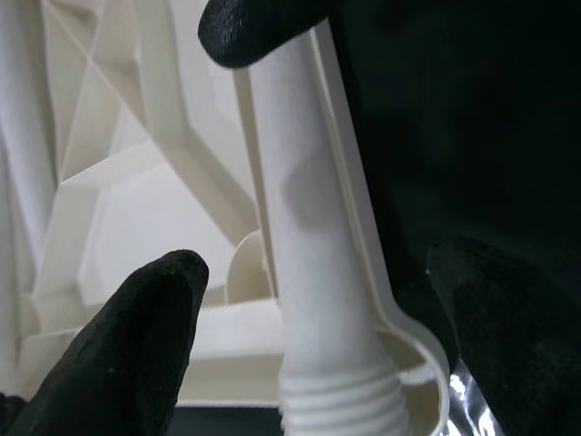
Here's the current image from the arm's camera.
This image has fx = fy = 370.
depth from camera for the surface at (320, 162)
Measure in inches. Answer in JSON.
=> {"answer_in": 5.7}
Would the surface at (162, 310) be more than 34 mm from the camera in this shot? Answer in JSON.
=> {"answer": true}
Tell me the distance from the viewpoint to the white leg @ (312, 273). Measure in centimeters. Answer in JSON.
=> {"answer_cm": 13.7}
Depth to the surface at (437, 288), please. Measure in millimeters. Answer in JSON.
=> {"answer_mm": 94}
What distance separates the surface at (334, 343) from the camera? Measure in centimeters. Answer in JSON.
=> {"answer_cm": 12.7}
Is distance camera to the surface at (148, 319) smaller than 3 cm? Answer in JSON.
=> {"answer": false}
